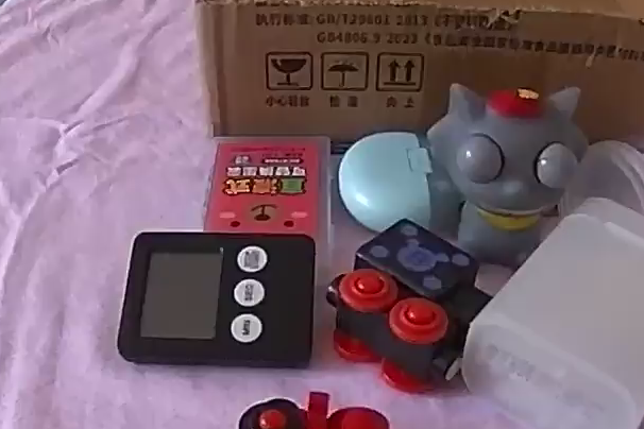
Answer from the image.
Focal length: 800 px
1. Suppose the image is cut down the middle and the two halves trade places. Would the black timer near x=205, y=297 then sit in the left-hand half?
no
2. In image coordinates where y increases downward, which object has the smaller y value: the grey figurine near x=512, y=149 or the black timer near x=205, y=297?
the grey figurine
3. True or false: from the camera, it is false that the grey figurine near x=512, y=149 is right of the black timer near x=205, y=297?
false
